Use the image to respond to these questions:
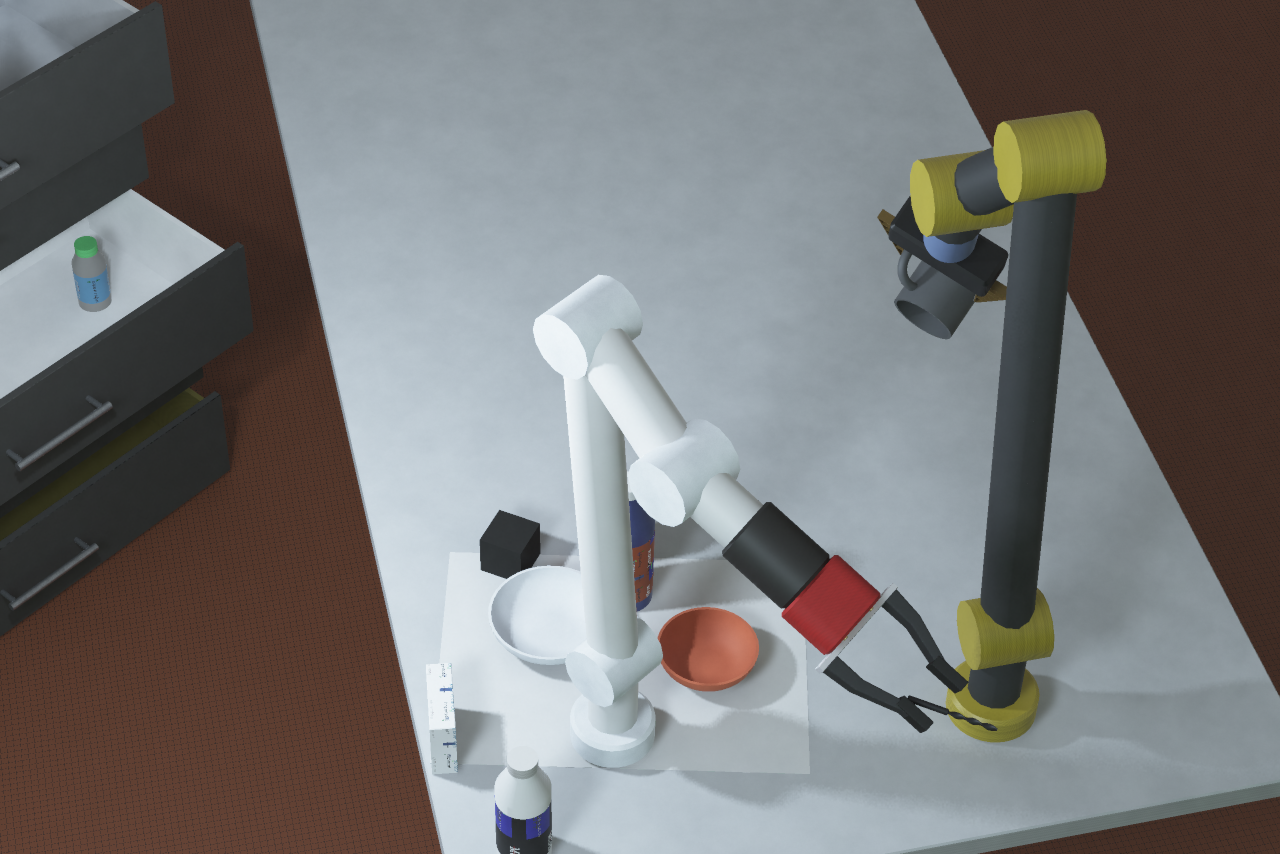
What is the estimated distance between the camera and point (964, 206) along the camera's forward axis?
2396mm

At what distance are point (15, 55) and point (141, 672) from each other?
0.84 meters

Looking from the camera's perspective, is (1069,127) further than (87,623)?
No

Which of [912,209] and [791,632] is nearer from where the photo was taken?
[912,209]

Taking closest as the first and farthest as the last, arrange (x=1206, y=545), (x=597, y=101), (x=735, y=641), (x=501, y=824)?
(x=501, y=824) → (x=735, y=641) → (x=597, y=101) → (x=1206, y=545)

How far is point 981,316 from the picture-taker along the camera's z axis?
3.16m

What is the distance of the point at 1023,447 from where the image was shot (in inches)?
97.31

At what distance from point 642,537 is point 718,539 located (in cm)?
48.1

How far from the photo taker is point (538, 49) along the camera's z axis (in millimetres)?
3517

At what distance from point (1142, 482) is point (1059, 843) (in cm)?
62.3

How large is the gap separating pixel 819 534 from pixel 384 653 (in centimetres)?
88.6

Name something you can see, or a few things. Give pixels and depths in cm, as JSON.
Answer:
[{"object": "box", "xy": [441, 718], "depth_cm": 261.8}]

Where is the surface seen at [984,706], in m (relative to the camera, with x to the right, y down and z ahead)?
(0.354, 0.287, 2.693)

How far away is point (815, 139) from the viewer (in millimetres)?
3395

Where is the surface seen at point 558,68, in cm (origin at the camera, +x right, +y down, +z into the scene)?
(-10.8, -47.7, 348.9)

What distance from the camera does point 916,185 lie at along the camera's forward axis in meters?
2.44

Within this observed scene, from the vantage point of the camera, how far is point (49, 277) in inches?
141.29

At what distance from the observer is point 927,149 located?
338.5 centimetres
